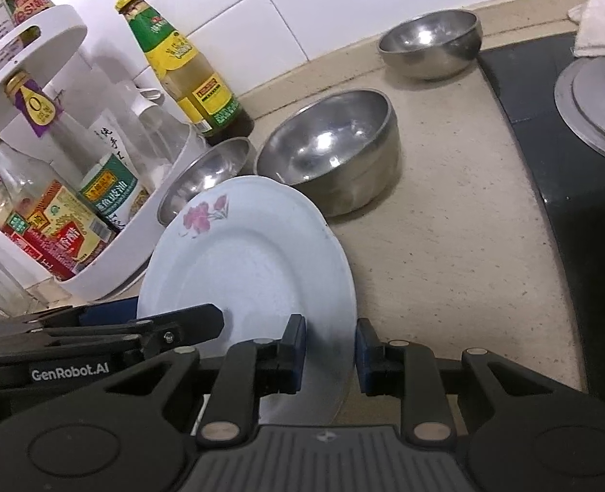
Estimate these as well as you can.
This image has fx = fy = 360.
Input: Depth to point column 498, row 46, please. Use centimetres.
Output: 31 centimetres
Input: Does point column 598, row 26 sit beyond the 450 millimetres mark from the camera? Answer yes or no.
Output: no
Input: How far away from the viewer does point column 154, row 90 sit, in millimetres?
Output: 500 millimetres
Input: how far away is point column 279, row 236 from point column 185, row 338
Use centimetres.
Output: 7 centimetres
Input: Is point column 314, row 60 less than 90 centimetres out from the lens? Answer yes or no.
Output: yes
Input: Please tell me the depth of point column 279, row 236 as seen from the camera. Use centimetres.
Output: 17 centimetres
